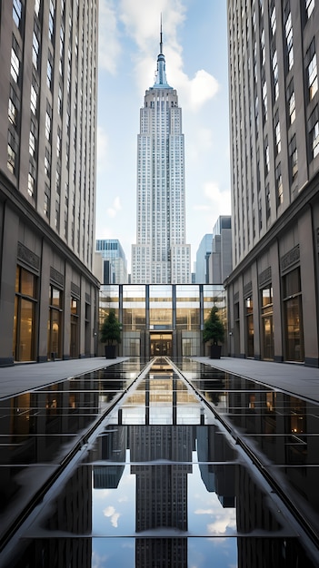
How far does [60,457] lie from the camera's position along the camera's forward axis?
4.06 metres

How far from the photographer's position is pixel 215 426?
5781 millimetres

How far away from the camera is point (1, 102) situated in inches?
890

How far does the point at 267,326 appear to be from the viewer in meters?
34.8

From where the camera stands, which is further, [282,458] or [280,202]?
[280,202]

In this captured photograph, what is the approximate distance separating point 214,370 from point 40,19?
2924cm

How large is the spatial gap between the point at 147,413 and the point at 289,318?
23848 millimetres

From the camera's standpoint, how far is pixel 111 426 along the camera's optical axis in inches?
227

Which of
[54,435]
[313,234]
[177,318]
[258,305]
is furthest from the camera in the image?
[177,318]

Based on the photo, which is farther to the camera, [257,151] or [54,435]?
[257,151]

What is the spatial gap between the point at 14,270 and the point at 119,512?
22.8 m

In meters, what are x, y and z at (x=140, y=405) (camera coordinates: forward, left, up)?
(7.98, 0.38, -2.40)

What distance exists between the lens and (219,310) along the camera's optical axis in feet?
195

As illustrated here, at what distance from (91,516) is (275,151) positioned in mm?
33344

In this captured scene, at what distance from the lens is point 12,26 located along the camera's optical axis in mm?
24156

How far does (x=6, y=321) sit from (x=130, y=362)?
13372mm

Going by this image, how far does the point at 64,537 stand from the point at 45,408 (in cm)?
528

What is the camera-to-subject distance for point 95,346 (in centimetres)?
5581

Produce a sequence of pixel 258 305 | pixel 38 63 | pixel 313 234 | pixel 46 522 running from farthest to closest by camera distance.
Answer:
pixel 258 305 > pixel 38 63 > pixel 313 234 > pixel 46 522

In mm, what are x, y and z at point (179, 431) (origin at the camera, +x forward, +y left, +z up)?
(5445, -270, -1994)

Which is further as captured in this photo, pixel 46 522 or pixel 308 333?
pixel 308 333

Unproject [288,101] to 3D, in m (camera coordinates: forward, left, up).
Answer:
(28.77, -9.20, 13.06)

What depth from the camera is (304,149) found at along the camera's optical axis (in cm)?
2478
